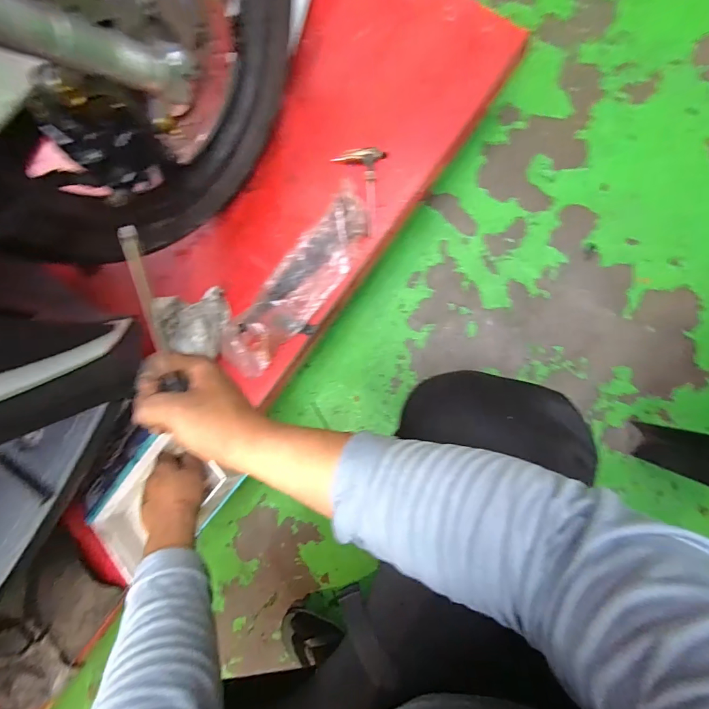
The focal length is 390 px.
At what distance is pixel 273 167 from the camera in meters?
0.593

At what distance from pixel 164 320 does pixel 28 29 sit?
0.383m

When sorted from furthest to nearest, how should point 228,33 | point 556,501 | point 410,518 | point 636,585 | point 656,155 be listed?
1. point 656,155
2. point 228,33
3. point 410,518
4. point 556,501
5. point 636,585

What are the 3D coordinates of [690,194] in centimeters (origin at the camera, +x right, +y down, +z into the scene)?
(53.0, -25.2, 60.9)

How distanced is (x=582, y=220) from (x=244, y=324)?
570 millimetres

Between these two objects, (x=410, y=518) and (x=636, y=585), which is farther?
(x=410, y=518)

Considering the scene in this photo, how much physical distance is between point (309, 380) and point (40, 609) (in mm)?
587

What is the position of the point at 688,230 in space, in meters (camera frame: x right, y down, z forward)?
(0.525, -0.195, 0.608)

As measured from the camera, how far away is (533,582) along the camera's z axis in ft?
0.754

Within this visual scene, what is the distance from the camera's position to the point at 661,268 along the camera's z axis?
61.8 cm

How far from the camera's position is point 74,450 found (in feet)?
1.222

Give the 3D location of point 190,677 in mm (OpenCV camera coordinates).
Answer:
(-142, 280, 335)

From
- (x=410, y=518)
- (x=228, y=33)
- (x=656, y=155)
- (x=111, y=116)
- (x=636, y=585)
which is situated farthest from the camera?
(x=656, y=155)

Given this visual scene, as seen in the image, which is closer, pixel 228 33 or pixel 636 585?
pixel 636 585

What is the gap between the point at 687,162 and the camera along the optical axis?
0.618m

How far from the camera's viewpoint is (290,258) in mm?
568

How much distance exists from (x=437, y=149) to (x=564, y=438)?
41.8 cm

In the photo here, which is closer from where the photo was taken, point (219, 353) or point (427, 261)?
point (219, 353)

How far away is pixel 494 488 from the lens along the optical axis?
0.251 m

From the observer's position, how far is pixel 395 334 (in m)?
0.680

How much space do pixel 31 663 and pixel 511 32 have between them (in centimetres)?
122.4

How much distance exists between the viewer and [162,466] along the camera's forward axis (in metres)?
0.522

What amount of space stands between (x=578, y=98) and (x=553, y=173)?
127 millimetres
